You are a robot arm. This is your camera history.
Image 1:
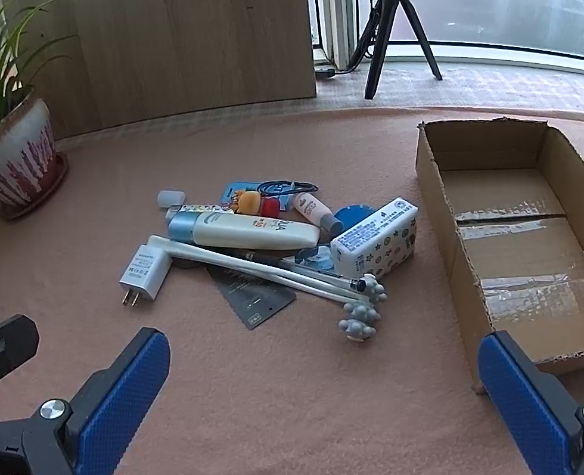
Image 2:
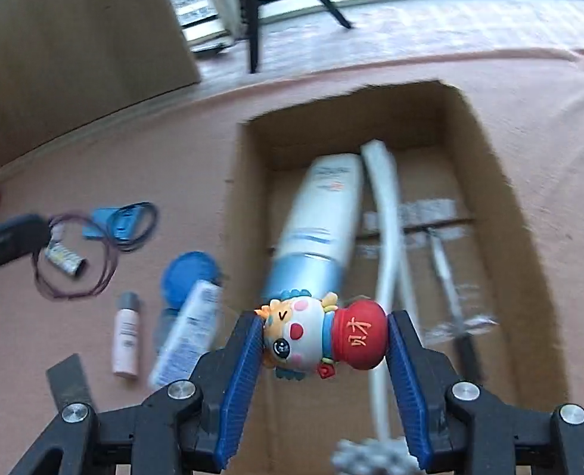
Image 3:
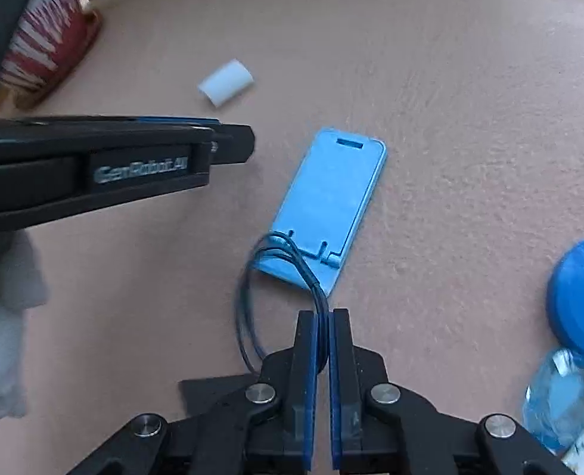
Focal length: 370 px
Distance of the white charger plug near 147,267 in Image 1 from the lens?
I'd say 330 mm.
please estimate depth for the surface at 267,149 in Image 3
Somewhere near 195 mm.
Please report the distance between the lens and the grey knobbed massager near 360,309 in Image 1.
About 252 mm.
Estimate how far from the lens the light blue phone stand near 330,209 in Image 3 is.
163 mm.
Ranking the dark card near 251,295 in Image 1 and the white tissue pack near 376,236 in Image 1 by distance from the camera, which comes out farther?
The dark card, it's more distant.
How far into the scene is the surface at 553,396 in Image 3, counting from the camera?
Around 106 mm.
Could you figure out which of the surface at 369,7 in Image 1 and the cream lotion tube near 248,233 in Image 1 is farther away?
The surface at 369,7 in Image 1 is the more distant one.
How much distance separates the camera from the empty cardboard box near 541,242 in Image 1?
Looks like 302 mm.
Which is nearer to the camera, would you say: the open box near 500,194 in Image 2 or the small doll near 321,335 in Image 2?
It's the small doll.
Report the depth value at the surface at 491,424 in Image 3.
Roughly 63 mm from the viewpoint.
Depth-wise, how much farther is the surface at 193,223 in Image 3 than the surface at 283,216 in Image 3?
26 mm behind.
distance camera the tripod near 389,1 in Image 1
Close to 438 mm.
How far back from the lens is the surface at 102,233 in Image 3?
About 218 mm.
